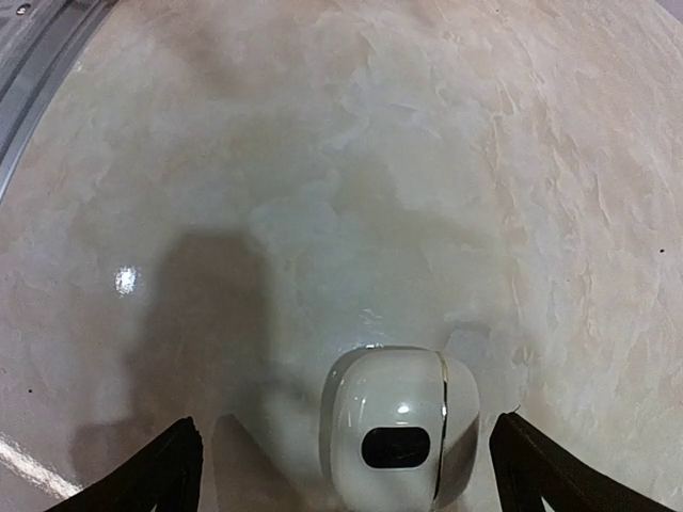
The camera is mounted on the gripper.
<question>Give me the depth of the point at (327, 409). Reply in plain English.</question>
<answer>Along the camera's viewing axis, the point at (327, 409) is 11.1 cm out.</answer>
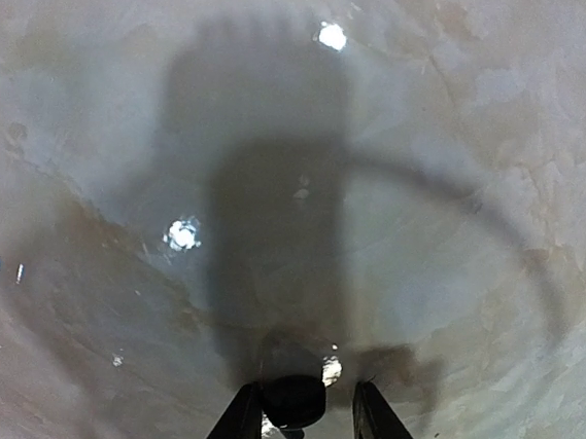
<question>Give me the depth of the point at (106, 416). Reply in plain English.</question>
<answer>Along the camera's viewing axis, the point at (106, 416) is 10.2 cm out.</answer>
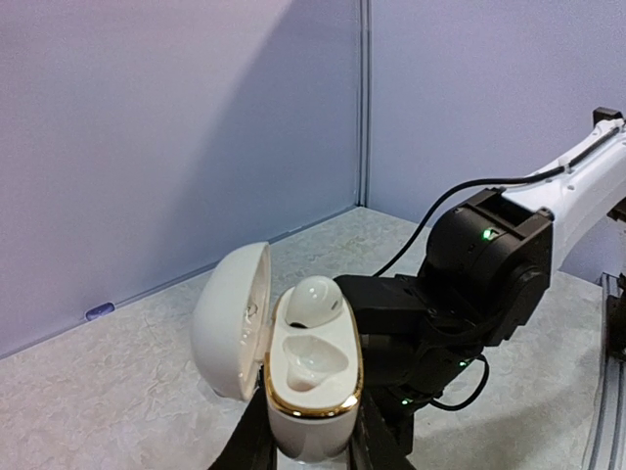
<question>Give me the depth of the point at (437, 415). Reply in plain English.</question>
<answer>Along the camera's viewing axis, the point at (437, 415) is 33.8 cm out.</answer>
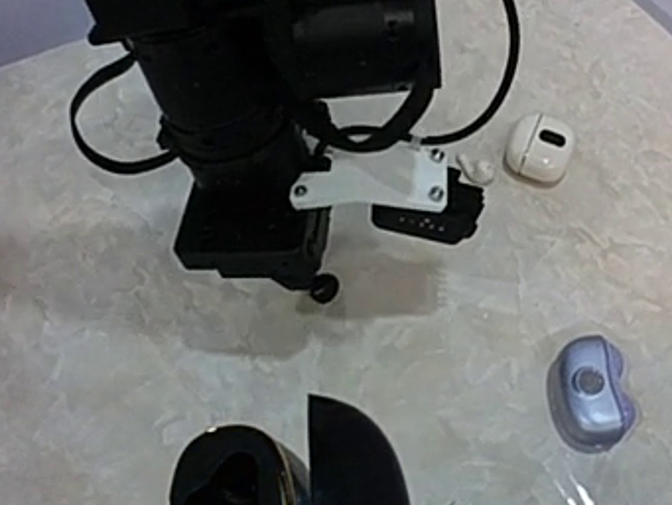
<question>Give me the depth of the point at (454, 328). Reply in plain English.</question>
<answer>Along the camera's viewing axis, the point at (454, 328) is 39.2 cm out.</answer>
